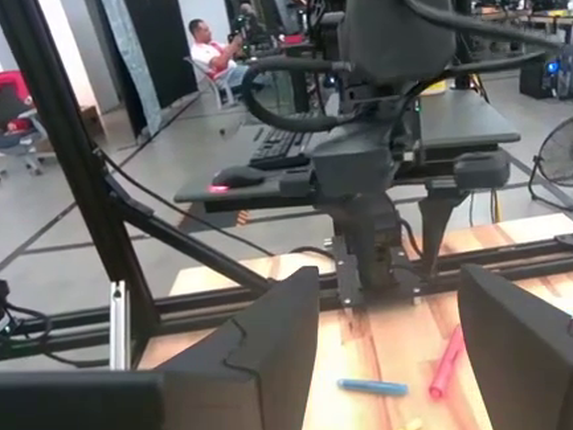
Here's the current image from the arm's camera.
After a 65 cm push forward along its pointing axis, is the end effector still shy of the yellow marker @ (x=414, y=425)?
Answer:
No.
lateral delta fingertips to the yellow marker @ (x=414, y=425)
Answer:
6.0 cm right.
